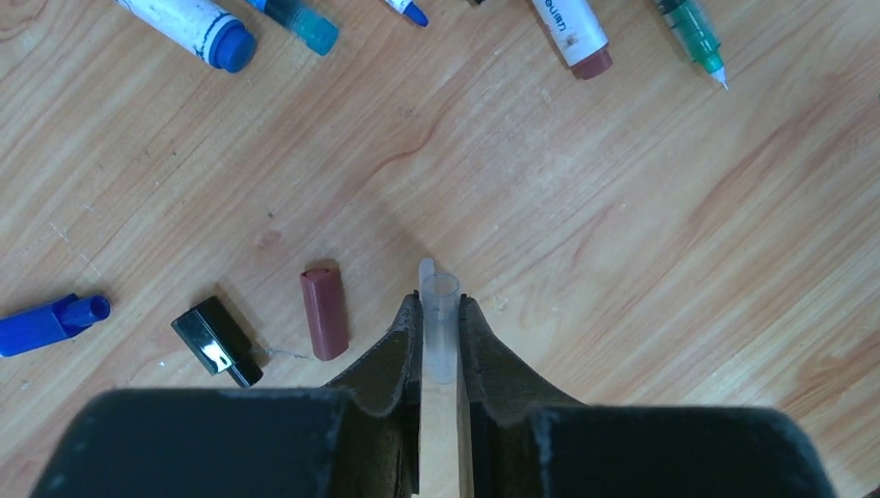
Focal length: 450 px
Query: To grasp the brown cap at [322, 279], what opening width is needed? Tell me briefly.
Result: 1.2 cm or so.
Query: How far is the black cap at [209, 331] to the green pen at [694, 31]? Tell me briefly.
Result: 18.0 cm
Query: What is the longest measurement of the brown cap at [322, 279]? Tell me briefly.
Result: 3.1 cm, roughly.
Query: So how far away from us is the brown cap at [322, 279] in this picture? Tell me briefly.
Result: Depth: 14.9 cm.
